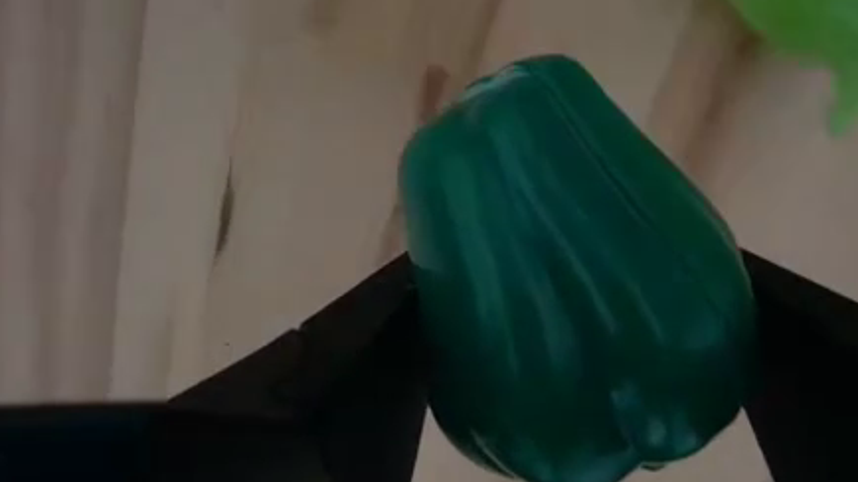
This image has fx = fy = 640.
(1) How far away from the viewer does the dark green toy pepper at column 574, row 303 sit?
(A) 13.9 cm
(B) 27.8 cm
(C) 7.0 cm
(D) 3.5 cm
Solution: C
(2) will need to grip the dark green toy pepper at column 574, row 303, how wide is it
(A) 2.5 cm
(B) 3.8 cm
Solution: B
